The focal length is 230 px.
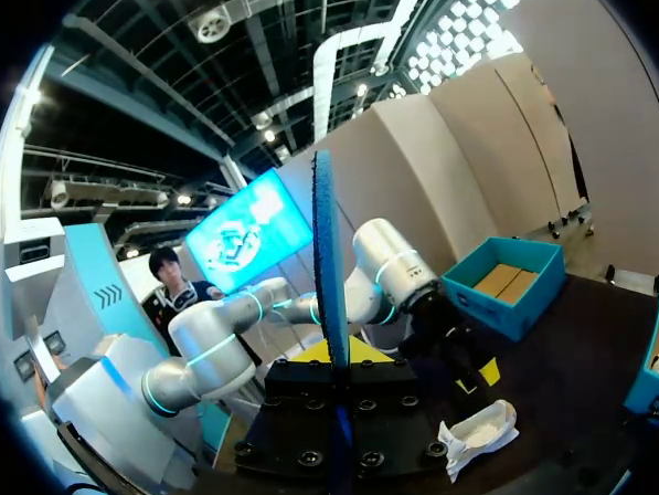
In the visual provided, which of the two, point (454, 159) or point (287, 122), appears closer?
point (454, 159)

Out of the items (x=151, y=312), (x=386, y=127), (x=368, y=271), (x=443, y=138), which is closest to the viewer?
(x=368, y=271)

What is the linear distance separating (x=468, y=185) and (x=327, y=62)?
445.7 cm

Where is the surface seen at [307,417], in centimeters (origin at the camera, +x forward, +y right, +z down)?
(6.4, -0.8, 5.8)

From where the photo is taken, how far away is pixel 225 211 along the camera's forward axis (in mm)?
1733

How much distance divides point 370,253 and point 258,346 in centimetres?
215.6

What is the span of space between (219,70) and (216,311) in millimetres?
5209

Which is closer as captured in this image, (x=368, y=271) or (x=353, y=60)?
(x=368, y=271)

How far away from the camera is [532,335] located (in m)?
0.428

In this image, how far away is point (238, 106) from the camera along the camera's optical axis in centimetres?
503.0

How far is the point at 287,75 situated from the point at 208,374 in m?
6.355

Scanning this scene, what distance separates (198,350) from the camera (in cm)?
34.4

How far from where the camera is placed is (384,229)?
0.453m

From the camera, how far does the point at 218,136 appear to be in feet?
18.287

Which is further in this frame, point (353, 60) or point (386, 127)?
point (353, 60)

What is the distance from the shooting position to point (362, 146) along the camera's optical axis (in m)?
1.732

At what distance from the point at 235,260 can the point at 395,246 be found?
5.429ft

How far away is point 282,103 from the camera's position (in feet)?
17.504

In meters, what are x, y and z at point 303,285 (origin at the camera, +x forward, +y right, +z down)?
(2.241, -0.260, 0.370)

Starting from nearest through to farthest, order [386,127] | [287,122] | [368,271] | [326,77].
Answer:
1. [368,271]
2. [386,127]
3. [326,77]
4. [287,122]

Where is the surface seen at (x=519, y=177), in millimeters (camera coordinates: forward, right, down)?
(1562, 1758, -673)

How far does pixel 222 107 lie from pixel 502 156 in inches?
235.47

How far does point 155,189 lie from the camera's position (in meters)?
5.045
